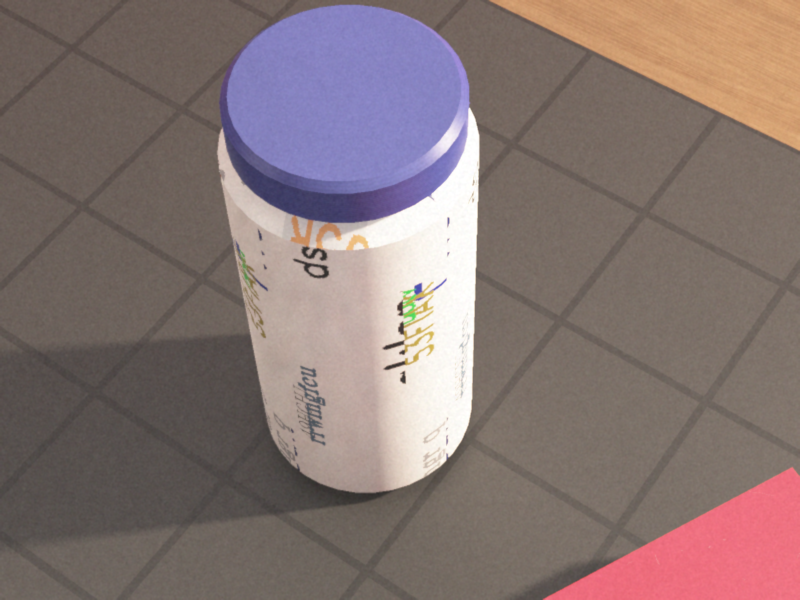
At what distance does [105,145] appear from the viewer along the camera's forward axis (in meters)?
0.549

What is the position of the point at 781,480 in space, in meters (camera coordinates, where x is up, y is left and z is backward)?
(-0.050, -0.105, -0.422)

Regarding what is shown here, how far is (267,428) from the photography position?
0.483m

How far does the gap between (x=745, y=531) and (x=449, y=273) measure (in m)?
0.109

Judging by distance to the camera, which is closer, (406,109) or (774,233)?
(406,109)

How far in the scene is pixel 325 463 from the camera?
0.452 meters

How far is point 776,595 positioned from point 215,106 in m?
0.271

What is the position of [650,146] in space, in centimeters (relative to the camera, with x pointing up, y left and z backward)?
(5.4, -8.8, -54.3)

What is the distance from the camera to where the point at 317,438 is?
441 millimetres

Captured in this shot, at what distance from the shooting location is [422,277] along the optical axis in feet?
1.242

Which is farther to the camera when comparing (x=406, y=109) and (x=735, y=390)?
(x=735, y=390)

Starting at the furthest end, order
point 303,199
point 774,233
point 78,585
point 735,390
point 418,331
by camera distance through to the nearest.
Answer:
1. point 774,233
2. point 735,390
3. point 78,585
4. point 418,331
5. point 303,199

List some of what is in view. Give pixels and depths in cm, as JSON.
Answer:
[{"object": "jar", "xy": [355, 239], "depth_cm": 35.9}]

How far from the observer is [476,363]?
1.622ft

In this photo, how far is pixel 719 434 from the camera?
478mm

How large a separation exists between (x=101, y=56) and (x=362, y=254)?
0.248m

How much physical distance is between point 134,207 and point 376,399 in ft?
0.510

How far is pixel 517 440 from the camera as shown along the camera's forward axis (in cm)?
47.8
